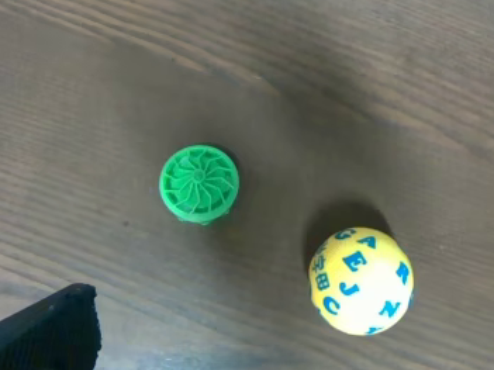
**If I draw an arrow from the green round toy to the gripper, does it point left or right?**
Right.

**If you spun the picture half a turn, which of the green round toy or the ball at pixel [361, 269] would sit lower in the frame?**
The green round toy.

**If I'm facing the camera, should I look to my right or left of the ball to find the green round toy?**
Right.

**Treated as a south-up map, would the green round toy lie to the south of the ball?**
Yes.

